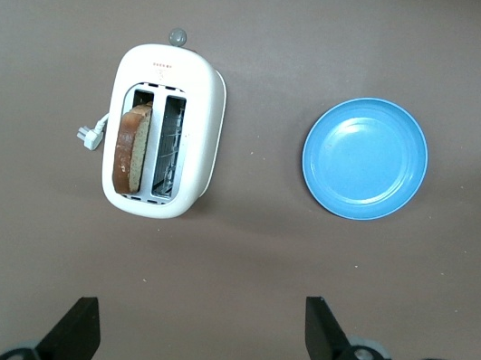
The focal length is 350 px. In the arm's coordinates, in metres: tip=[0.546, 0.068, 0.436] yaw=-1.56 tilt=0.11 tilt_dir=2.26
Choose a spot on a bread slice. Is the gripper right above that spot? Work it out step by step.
Bread slice: pixel (135, 123)
Spot straight below the gripper: (242, 167)
Error right in the image ≈ -0.110 m
Error up in the image ≈ 0.080 m
Image right, in the arm's axes = (cos(yaw), sin(yaw)) = (cos(-1.56), sin(-1.56)) = (0.011, -1.000)
Image up, in the arm's axes = (-sin(yaw), cos(yaw)) = (1.000, 0.011)
Move = error right × image right + error up × image up = -0.110 × (0.011, -1.000) + 0.080 × (1.000, 0.011) = (0.079, 0.111) m
Target = tip + move = (0.546, 0.068) + (0.079, 0.111) = (0.625, 0.179) m
Length of the move = √(0.079² + 0.111²) = 0.136 m
Lined up (within 0.02 m)? 0.136 ≥ 0.02, so no
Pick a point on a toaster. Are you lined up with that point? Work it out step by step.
Toaster: pixel (171, 77)
Spot straight below the gripper: (242, 167)
Error right in the image ≈ -0.079 m
Error up in the image ≈ 0.135 m
Image right, in the arm's axes = (cos(yaw), sin(yaw)) = (cos(-1.56), sin(-1.56)) = (0.011, -1.000)
Image up, in the arm's axes = (-sin(yaw), cos(yaw)) = (1.000, 0.011)
Move = error right × image right + error up × image up = -0.079 × (0.011, -1.000) + 0.135 × (1.000, 0.011) = (0.134, 0.080) m
Target = tip + move = (0.546, 0.068) + (0.134, 0.080) = (0.680, 0.148) m
Length of the move = √(0.134² + 0.080²) = 0.156 m
Lined up (within 0.02 m)? 0.156 ≥ 0.02, so no
